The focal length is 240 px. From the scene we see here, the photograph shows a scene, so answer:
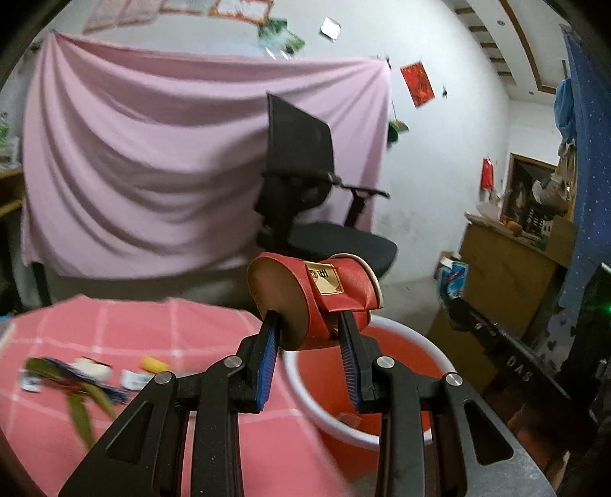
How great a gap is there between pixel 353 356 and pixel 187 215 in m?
0.928

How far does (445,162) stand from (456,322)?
6.425ft

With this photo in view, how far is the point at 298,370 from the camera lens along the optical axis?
10.64 inches

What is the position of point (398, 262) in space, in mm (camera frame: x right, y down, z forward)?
(710, 31, 1727)

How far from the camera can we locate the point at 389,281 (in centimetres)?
176.6

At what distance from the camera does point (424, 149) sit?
1.420m

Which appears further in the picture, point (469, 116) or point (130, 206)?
point (469, 116)

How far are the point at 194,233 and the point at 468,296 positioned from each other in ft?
3.624

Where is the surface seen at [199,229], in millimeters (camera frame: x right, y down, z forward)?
(-439, -118, 884)

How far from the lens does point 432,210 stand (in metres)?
1.720

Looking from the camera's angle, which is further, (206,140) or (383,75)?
(383,75)

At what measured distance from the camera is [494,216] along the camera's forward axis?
639 millimetres

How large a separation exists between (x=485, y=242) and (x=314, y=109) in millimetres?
919

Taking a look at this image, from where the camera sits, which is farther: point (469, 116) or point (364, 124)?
point (469, 116)

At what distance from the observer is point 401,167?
1367 millimetres

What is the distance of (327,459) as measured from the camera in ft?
0.488

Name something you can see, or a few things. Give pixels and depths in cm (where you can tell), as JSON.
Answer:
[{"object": "pink curtain", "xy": [152, 161], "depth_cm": 66.7}, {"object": "black office chair", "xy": [305, 199]}, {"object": "wooden cabinet", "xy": [512, 275]}, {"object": "crushed red paper cup", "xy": [313, 301], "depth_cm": 10.9}, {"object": "pink checked cloth", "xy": [126, 328], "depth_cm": 21.7}]

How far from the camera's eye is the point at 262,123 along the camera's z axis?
85.6cm
